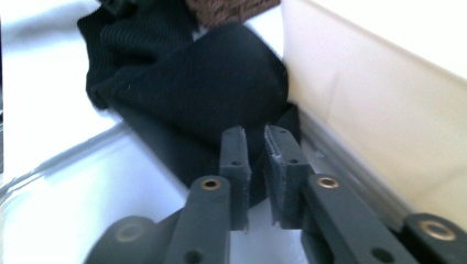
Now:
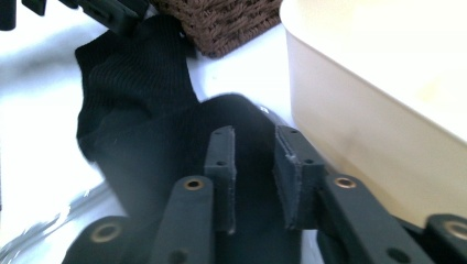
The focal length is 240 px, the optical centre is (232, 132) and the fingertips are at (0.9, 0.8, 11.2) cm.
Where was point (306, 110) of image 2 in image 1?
[301, 63]
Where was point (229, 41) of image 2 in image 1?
[229, 16]
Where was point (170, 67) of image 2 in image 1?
[175, 35]
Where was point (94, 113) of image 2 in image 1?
[102, 71]
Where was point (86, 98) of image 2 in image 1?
[93, 59]
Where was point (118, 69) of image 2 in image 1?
[127, 30]
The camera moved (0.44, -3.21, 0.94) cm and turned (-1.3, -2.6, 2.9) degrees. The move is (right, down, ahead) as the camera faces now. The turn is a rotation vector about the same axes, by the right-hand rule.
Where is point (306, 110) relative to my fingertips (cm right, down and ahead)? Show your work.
In image 1: (301, 63)
Lens distortion: small
With the camera's turn undone = (301, 63) rotated by (1.3, 2.6, -2.9) degrees = (310, 52)
Disparity in y = 52 - 110 = -58 px
Pixels from centre = 52 - 132 = -80 px
Depth = (focal length * move down - pixels from centre * move ahead) / disparity = (240 * (-3.21) - (-80) * 0.94) / (-58) = (-770.4 - (-75.2)) / (-58) = -695.2 / (-58) = 12.0 cm
Right of the camera = (x - centre x) * depth / focal length = (306 - 232) * 12.0 / 240 = 3.7 cm
Down from the camera = (y - centre y) * depth / focal length = (110 - 132) * 12.0 / 240 = -1.1 cm
From the fingertips = (right, down, depth) - fingertips = (3.7, -1.1, 12.0) - (0.9, 0.8, 11.2) = (2.8, -1.9, 0.8) cm
Between the fingers? maybe
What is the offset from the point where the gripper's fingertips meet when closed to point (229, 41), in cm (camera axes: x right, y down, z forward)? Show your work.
In image 1: (229, 16)
Lens distortion: small
With the camera's turn undone = (229, 16) rotated by (1.3, 2.6, -2.9) degrees = (234, 9)
Disparity in y = 9 - 41 = -32 px
Pixels from centre = 9 - 132 = -123 px
Depth = (focal length * move down - pixels from centre * move ahead) / disparity = (240 * (-3.21) - (-123) * 0.94) / (-32) = (-770.4 - (-115.62)) / (-32) = -654.78 / (-32) = 20.5 cm
Right of the camera = (x - centre x) * depth / focal length = (229 - 232) * 20.5 / 240 = -0.3 cm
Down from the camera = (y - centre y) * depth / focal length = (41 - 132) * 20.5 / 240 = -7.8 cm
From the fingertips = (right, down, depth) - fingertips = (-0.3, -7.8, 20.5) - (0.9, 0.8, 11.2) = (-1.2, -8.6, 9.3) cm
Between the fingers? no
